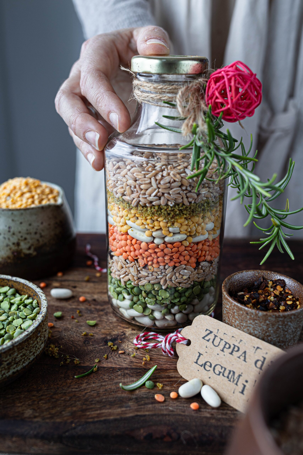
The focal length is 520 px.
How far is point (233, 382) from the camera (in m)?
0.342
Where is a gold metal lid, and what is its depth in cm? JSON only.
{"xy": [169, 64], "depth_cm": 34.6}
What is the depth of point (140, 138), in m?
0.387
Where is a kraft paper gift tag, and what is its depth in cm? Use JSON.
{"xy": [224, 359], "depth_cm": 34.9}
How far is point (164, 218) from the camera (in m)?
0.372
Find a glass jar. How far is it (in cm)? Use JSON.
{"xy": [161, 210], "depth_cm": 37.0}
